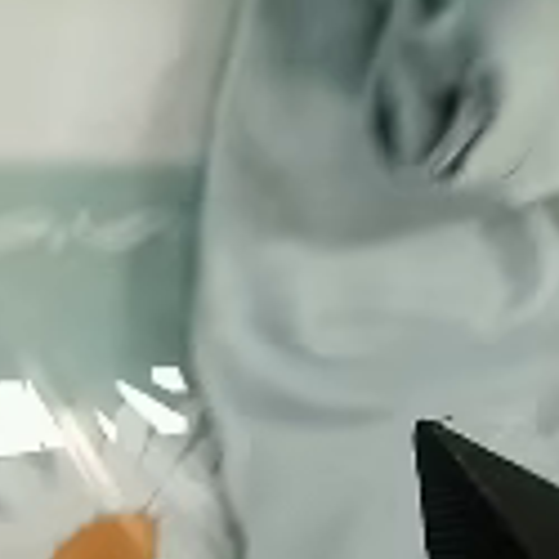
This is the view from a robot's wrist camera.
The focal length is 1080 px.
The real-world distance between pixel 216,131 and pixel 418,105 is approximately 0.066 meters.
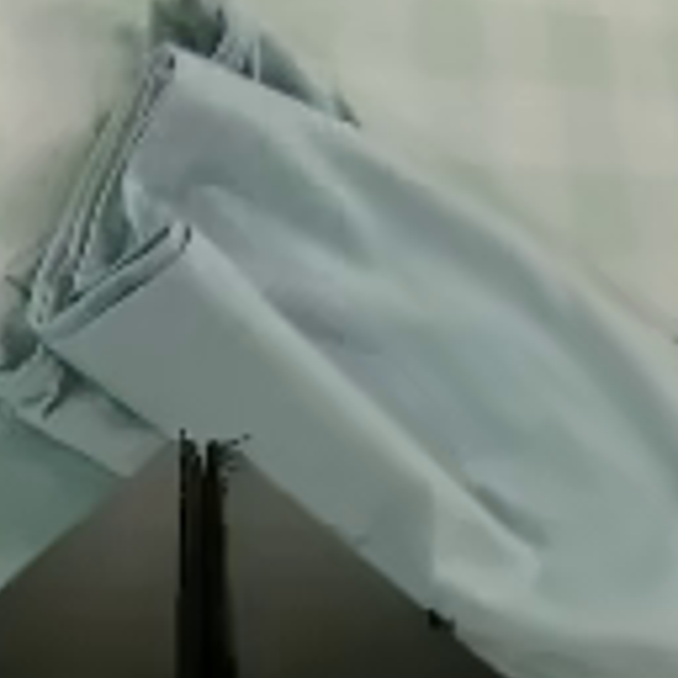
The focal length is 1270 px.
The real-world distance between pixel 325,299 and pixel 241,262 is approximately 0.039 meters.
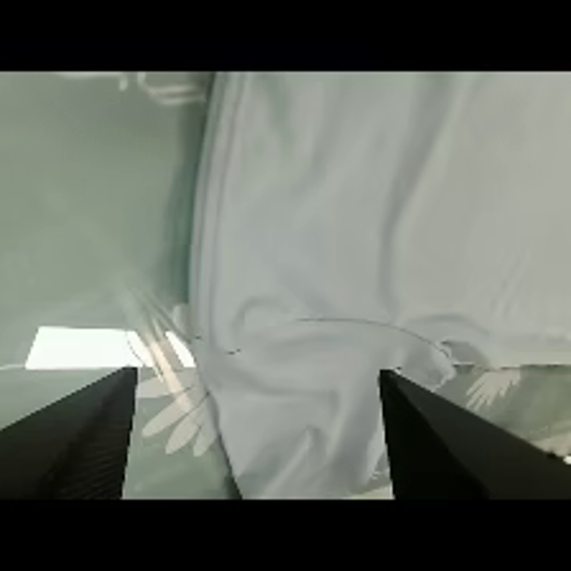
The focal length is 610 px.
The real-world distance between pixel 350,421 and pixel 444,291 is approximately 0.105 meters.
